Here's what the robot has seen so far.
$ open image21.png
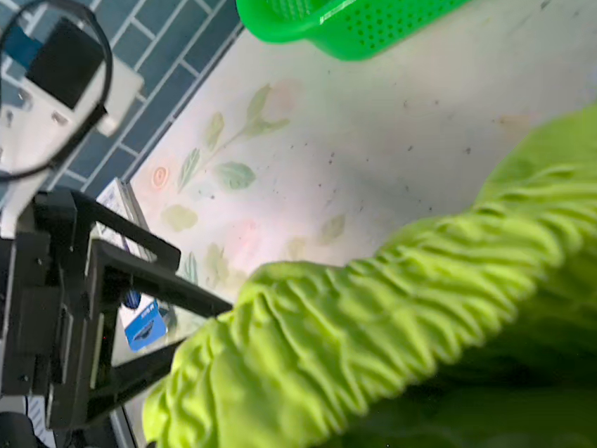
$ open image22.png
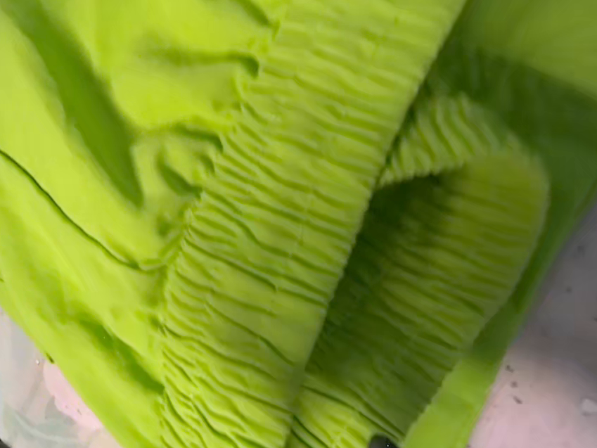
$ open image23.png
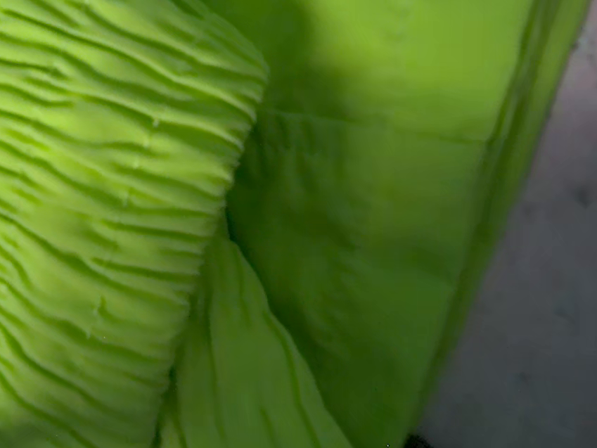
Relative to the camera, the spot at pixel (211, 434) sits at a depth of 84 millimeters.
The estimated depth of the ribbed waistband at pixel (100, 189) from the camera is 73 millimeters.
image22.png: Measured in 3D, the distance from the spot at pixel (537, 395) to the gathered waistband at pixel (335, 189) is 100 millimeters.
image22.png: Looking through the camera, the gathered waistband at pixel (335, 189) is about 134 millimeters away.
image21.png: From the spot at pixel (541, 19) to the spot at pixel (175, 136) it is 334 millimeters.
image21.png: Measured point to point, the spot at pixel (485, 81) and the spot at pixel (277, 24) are 144 millimeters apart.
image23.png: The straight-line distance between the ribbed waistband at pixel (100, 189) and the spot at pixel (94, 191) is 1 millimeter.
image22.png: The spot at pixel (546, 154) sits 179 millimeters from the camera.
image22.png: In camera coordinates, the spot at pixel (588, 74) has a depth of 177 millimeters.
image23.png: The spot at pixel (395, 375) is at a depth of 97 millimeters.
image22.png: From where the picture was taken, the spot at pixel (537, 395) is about 183 millimeters away.
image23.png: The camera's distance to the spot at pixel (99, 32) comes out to 71 millimeters.
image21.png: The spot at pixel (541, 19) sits 355 millimeters from the camera.
